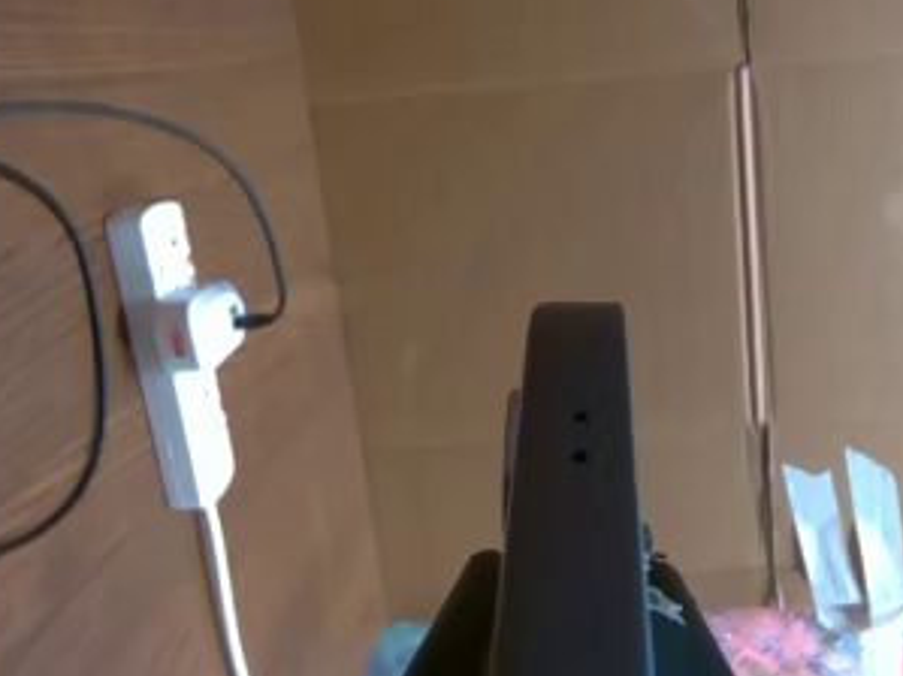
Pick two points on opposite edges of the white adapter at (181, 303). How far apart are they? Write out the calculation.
Actual span ≈ 20.3 cm
Edge pixels: (160, 203), (222, 489)
Span in the image = √((222 - 160)² + (489 - 203)²) = 293 px
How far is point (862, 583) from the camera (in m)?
1.073
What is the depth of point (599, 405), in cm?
9.8
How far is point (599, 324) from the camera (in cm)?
11.0
